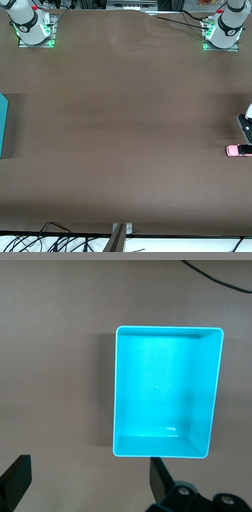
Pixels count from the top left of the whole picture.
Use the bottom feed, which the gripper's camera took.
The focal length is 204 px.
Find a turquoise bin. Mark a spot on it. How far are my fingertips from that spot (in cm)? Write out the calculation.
Where the fingertips would meet: pixel (92, 460), depth ≈ 16.4 cm
Turquoise bin: pixel (203, 391), depth ≈ 52.4 cm
Ahead = object depth − fingertip depth = 52.4 − 16.4 = 36.0 cm
Right of the fingertips ≈ 26.5 cm
Down from the fingertips ≈ -4.6 cm
Distance = √(ahead² + right² + down²) = √(36.0² + 26.5² + (-4.6)²) = 44.9 cm
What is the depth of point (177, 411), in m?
0.590
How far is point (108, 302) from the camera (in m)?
0.535
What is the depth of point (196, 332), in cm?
50.1
